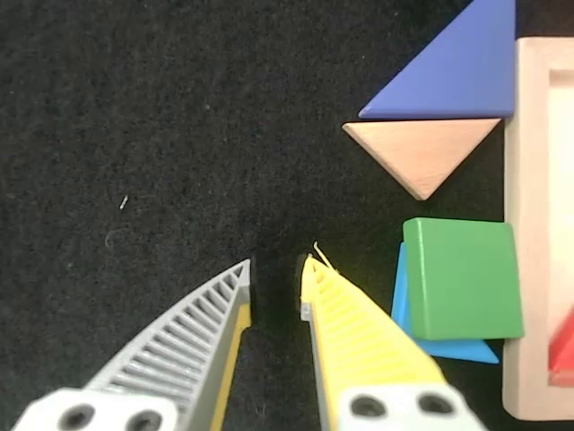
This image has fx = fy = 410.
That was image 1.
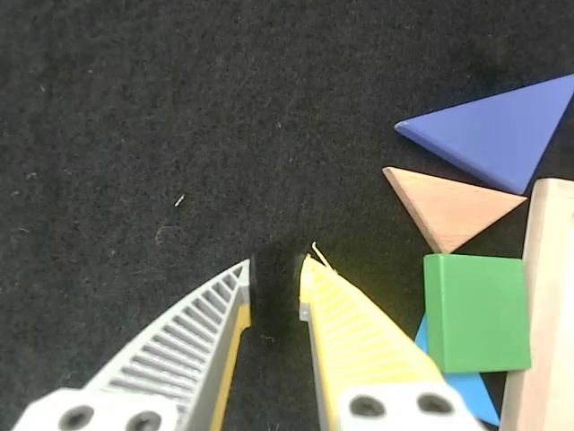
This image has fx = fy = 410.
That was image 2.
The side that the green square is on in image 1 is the right.
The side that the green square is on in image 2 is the right.
